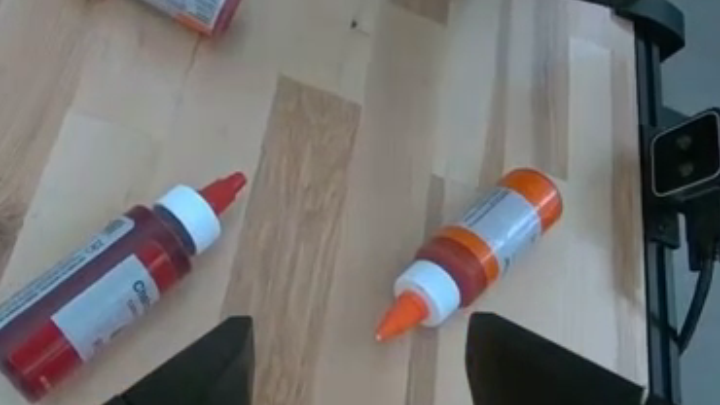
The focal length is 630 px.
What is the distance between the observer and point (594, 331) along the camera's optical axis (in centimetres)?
34.4

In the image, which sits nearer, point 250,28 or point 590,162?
point 250,28

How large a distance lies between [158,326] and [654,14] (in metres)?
0.40

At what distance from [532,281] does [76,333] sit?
9.01 inches

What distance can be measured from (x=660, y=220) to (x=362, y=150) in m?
0.19

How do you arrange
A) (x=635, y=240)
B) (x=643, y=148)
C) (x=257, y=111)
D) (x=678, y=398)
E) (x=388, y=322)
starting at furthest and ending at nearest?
(x=643, y=148)
(x=635, y=240)
(x=678, y=398)
(x=257, y=111)
(x=388, y=322)

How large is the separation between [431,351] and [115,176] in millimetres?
165

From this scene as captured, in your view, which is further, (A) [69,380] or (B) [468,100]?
(B) [468,100]

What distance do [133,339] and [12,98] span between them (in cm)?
11.7

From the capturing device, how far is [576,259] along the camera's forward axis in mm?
357

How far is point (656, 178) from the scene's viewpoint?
0.39 m

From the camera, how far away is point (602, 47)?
436mm

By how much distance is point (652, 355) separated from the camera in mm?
354

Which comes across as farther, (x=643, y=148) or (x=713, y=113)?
(x=643, y=148)

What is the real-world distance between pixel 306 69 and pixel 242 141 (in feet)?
0.19

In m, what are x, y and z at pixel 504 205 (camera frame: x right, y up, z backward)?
(0.069, -0.002, -0.310)

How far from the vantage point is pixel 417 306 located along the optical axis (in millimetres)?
278

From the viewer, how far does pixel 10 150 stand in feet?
0.83

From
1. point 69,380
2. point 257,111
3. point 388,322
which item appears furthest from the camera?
point 257,111

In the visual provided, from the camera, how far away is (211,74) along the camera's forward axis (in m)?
0.31

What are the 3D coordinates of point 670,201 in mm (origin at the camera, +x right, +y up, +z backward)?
(180, 0, -382)

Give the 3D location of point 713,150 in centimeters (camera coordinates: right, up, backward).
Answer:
(19.2, 2.8, -36.0)

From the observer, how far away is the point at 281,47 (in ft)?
1.08
